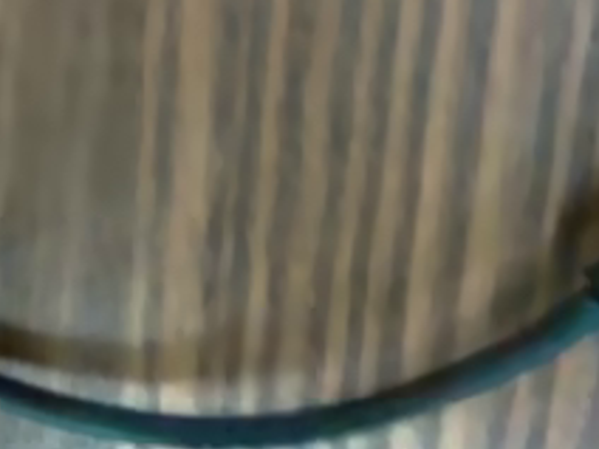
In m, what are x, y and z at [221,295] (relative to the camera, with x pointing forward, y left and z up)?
(0.113, 0.010, -0.009)

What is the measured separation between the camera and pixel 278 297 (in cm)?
11.2

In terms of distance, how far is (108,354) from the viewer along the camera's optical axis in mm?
116

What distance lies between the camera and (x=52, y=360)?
0.116 metres

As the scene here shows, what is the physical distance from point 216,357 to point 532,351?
1.42 inches

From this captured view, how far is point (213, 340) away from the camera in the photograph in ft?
0.374

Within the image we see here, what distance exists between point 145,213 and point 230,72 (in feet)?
0.066

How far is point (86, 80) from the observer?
0.109 meters

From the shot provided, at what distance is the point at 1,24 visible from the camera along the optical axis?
0.356 feet

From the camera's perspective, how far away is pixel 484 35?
0.104 meters

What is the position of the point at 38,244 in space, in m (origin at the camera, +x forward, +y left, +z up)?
(0.114, 0.033, -0.003)

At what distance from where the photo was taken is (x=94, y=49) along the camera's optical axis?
108 mm

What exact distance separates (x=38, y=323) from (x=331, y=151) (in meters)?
0.044

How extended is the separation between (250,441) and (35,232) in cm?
3.7

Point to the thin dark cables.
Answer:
(165, 424)
